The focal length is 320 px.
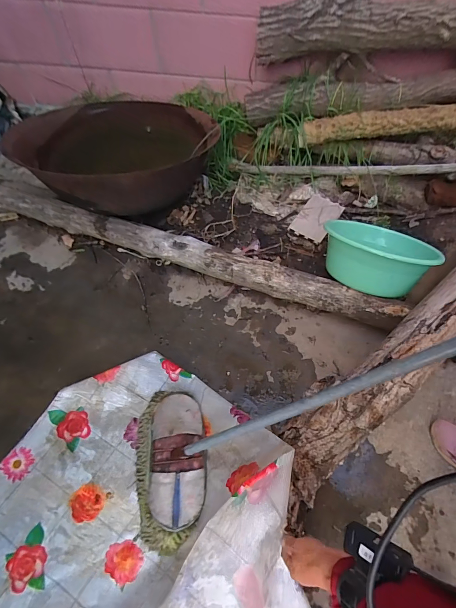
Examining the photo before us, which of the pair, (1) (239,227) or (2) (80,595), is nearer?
(2) (80,595)

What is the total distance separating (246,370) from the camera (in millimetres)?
977

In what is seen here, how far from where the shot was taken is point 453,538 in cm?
68.7

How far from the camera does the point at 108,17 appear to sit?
130.8cm

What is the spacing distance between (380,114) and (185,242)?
864 millimetres

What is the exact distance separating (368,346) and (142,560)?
0.860 m

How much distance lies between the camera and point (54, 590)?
2.292 ft

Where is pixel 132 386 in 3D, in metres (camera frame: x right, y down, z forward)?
(-0.277, 0.252, 0.948)

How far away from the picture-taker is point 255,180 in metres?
1.381

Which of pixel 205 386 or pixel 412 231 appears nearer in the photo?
pixel 205 386

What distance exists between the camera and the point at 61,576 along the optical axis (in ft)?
2.335

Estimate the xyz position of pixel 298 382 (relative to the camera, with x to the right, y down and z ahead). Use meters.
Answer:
(0.217, 0.245, 0.943)

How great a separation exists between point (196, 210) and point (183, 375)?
695mm

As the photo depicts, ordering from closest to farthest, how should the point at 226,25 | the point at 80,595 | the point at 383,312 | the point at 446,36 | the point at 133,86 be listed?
the point at 80,595 → the point at 383,312 → the point at 446,36 → the point at 226,25 → the point at 133,86

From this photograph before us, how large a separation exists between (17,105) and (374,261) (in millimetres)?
1677

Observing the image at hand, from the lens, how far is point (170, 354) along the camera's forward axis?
100.8 cm

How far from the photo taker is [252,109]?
1.329 metres

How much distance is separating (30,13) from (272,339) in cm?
142.9

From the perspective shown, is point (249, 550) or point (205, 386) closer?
point (249, 550)

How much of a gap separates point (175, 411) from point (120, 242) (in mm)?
646

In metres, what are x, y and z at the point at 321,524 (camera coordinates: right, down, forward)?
(0.235, 0.553, 0.728)

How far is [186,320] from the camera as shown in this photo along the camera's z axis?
42.18 inches

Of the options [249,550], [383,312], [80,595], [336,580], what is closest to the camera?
[336,580]
